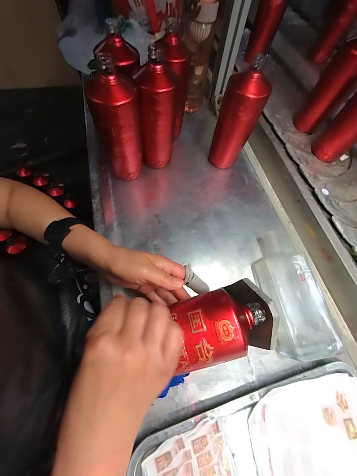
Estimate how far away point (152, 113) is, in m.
0.347
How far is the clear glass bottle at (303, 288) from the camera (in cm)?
35.1
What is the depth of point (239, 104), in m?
0.372
